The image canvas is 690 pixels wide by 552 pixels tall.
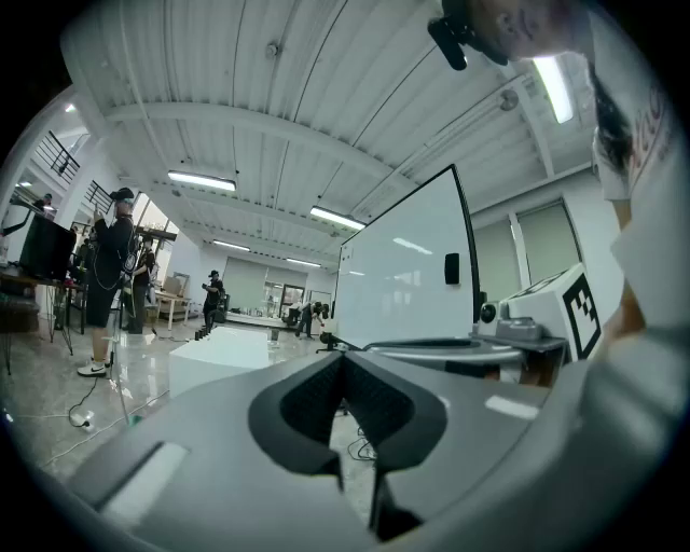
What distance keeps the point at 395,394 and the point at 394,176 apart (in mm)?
2128

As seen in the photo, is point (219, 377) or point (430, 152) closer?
point (219, 377)

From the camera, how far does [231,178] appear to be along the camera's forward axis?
204.3 centimetres

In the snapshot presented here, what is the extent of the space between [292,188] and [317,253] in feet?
8.296

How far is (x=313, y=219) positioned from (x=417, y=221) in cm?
276.5

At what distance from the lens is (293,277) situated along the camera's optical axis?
16.219 feet

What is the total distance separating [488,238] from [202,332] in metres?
4.107

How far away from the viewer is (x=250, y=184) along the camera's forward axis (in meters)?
2.221

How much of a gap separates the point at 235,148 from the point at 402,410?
103.57 inches

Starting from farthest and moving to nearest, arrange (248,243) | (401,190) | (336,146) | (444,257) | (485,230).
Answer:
1. (248,243)
2. (485,230)
3. (401,190)
4. (336,146)
5. (444,257)

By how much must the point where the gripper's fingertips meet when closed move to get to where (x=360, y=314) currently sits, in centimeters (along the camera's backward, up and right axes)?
(-88.9, -18.5, 10.8)

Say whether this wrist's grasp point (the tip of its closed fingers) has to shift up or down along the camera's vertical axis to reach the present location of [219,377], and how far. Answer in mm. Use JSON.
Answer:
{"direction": "down", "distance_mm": 611}

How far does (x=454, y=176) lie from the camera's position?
521mm

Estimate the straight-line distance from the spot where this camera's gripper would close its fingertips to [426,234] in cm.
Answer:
67.4

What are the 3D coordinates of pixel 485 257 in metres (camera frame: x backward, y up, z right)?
(-2.189, 0.321, 2.396)

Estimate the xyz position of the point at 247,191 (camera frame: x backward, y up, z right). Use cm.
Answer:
(-237.5, 146.1, -162.3)

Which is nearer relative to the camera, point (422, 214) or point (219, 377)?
point (422, 214)

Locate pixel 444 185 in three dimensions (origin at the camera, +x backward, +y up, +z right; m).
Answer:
(-0.567, 0.382, 0.432)

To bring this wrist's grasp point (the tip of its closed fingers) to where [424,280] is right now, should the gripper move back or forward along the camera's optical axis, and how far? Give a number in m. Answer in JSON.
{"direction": "forward", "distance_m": 0.498}

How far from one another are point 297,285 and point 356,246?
405.9cm

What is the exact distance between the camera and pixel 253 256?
466.2 centimetres

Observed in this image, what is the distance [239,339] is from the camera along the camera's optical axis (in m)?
1.607

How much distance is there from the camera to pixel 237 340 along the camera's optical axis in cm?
153.2

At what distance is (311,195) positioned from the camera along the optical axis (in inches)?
96.81

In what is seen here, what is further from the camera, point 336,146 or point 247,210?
point 247,210

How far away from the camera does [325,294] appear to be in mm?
5034

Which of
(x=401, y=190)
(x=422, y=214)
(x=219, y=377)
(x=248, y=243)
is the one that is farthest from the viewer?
(x=248, y=243)
